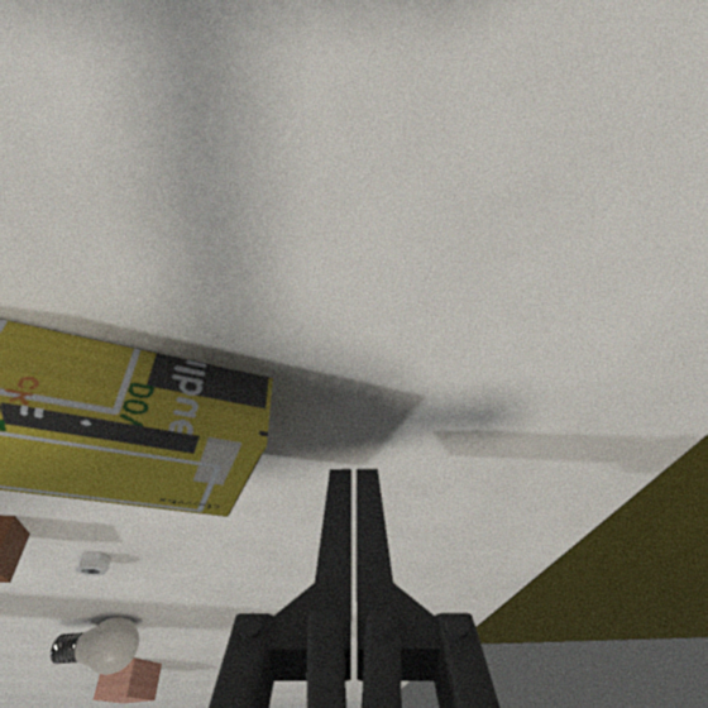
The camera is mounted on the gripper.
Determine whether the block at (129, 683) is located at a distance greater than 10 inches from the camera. Yes.
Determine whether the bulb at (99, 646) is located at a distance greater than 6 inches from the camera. Yes.
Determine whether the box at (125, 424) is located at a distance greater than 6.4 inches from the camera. No.
